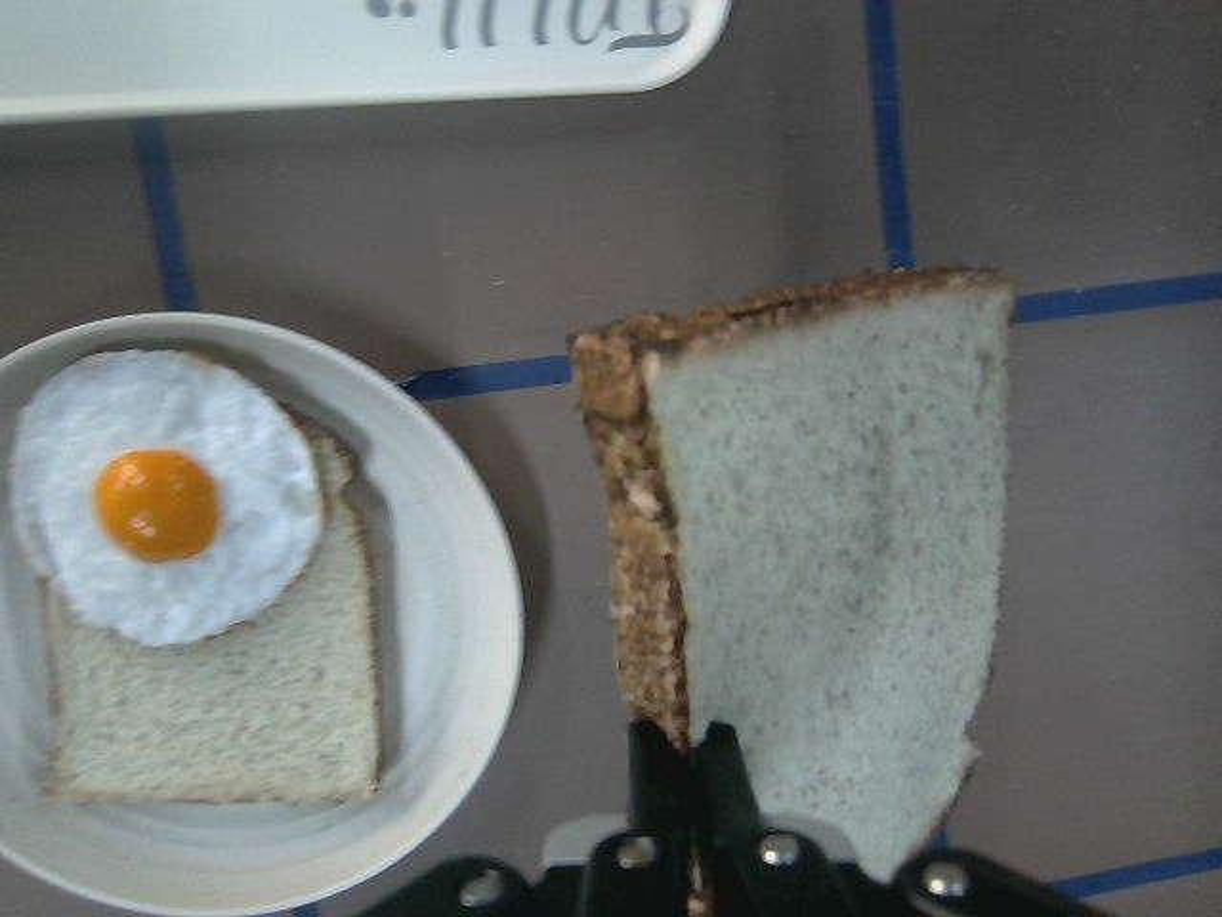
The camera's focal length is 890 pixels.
[request] How wide does the fried egg seen at 167,505 measure? Tell me briefly.
[reply] In reality, the fried egg seen at 167,505 is 93mm wide.
[request] Compute the depth of the fried egg seen at 167,505 in camera coordinates. Tell me briefly.
[reply] The distance from the camera to the fried egg seen at 167,505 is 265mm.
